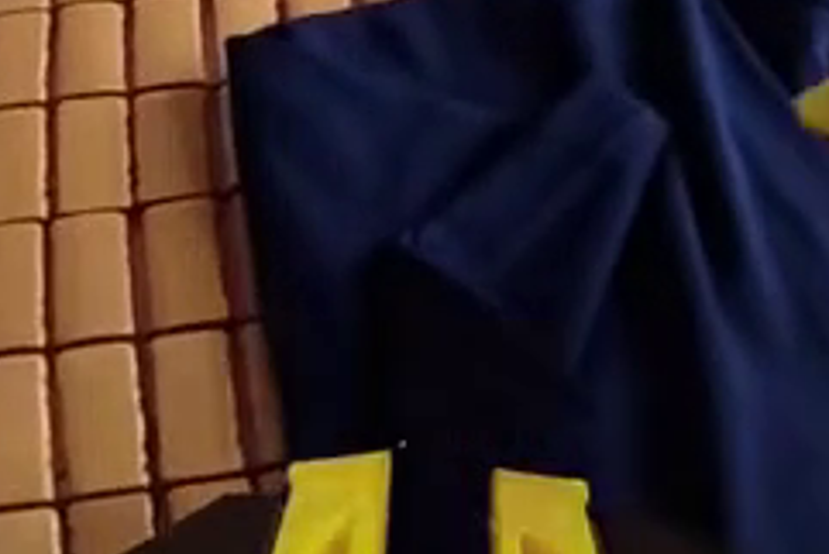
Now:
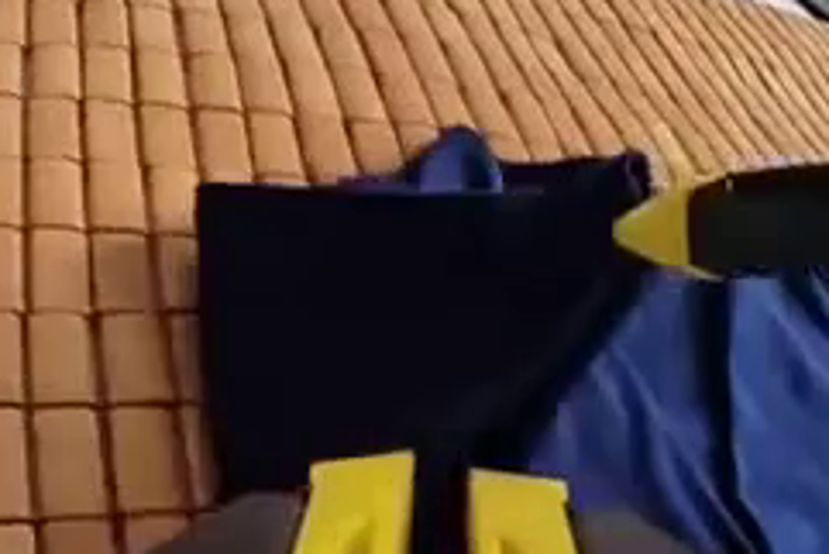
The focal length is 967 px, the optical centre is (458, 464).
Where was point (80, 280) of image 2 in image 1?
[121, 162]
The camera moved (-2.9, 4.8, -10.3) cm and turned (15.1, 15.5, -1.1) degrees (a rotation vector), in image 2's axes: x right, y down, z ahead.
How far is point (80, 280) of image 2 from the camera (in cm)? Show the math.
In image 1: (121, 162)
Lens distortion: too large to triangulate
Depth by eye ≈ 36.3 cm
